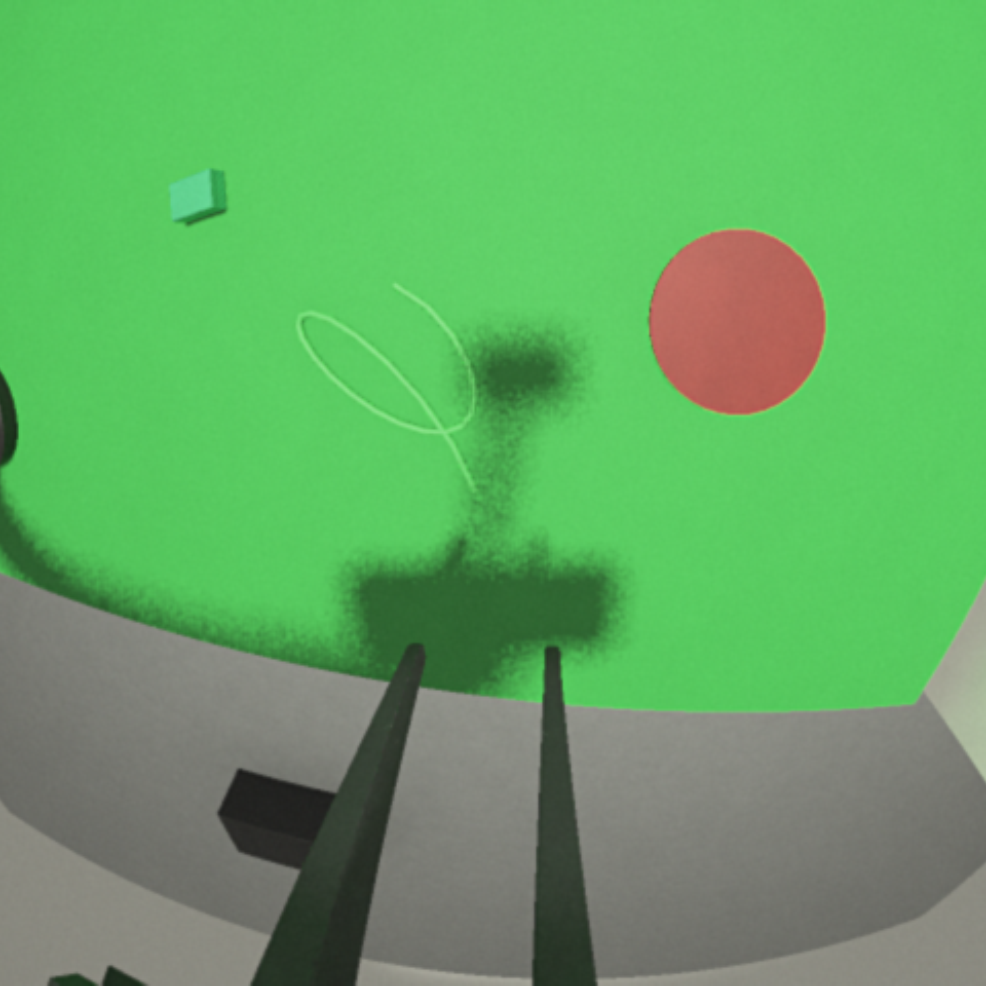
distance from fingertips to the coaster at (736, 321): 20.6 centimetres
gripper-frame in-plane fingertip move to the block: 16.8 centimetres to the left / 17.1 centimetres up
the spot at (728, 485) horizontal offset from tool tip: 12.3 centimetres to the right
